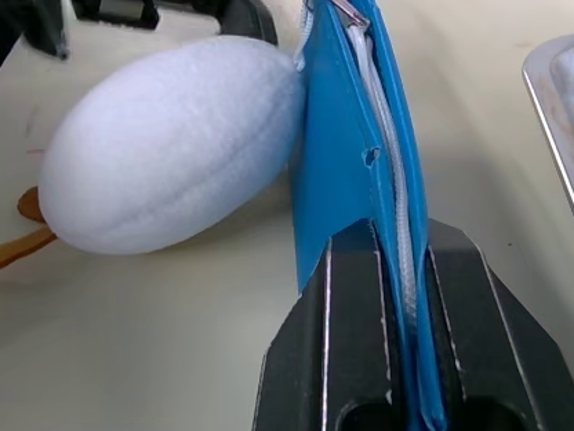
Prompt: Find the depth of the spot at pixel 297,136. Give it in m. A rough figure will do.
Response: I'd say 0.17 m.

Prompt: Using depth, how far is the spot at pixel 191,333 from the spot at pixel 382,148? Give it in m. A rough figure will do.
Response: approx 0.09 m

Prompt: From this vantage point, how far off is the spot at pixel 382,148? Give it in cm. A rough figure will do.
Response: The depth is 9 cm.

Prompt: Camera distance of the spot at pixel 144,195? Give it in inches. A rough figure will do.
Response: Estimated at 6 in.

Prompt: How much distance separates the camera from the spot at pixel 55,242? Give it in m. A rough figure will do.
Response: Roughly 0.20 m.

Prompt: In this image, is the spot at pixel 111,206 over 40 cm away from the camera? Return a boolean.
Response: False

